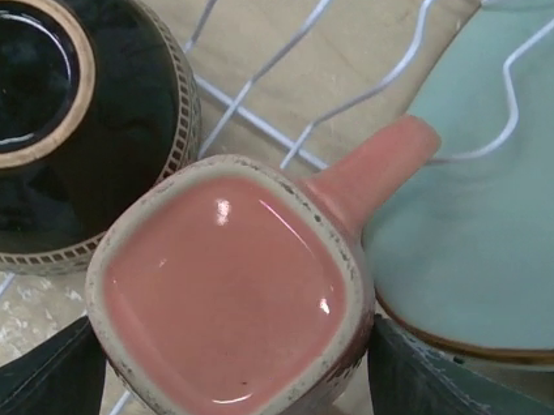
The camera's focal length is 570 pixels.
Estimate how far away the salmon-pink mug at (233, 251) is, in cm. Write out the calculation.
Actual size ≈ 5.6 cm
Edges: (125, 212), (373, 301)
Size in the image = √((373 − 125)² + (301 − 212)²) = 263 px
Distance from the camera = focal length × actual size ÷ size in the image = 570 × 5.6 ÷ 263 = 12.1 cm
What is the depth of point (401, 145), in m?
0.152
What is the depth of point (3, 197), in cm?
16.1
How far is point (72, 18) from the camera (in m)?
0.160
